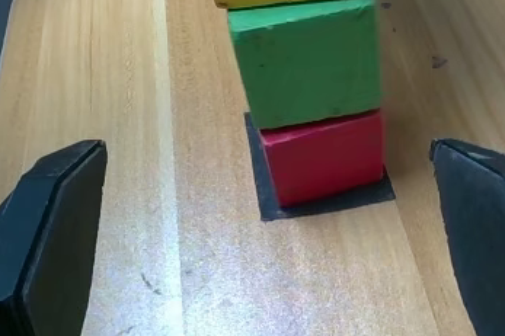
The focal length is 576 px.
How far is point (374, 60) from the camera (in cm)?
16.4
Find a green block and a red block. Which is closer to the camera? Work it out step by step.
Green block: pixel (307, 60), depth ≈ 16.4 cm
Red block: pixel (326, 160), depth ≈ 19.8 cm
Compare the depths: 16.4 < 19.8
Closer to the camera: green block
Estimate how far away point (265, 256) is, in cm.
20.6
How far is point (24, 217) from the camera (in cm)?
9.5
